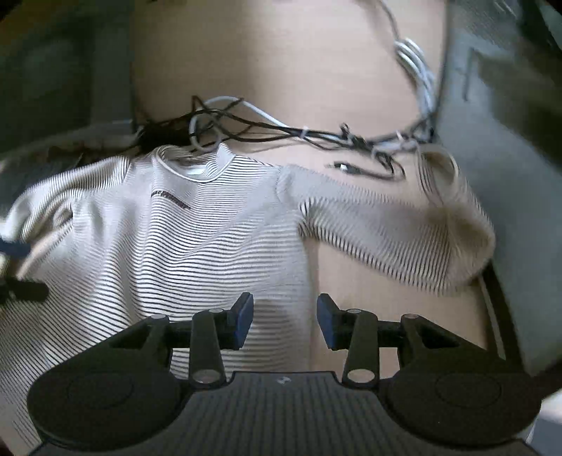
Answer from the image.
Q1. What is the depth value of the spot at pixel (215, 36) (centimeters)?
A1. Roughly 34.1 centimeters

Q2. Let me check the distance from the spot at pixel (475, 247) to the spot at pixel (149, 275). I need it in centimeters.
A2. Roughly 28.0 centimeters

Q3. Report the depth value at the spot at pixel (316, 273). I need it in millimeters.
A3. Roughly 220 millimeters

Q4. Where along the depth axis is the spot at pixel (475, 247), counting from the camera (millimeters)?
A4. Roughly 196 millimeters

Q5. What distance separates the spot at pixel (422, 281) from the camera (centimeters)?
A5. Roughly 21.6 centimeters

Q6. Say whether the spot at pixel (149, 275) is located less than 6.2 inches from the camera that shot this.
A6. No

